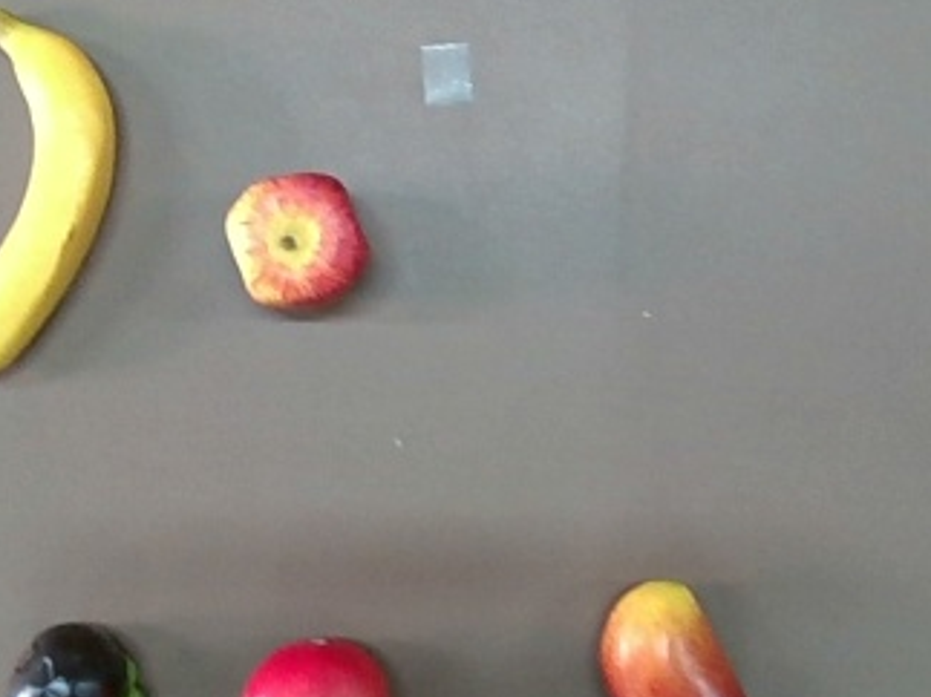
Of the apple or the banana, which one would someone be wrong to call the one on the left in this photo?
the apple
Which way would a fan aimed from the apple at the banana push the air, right or left as seen by the camera?
left
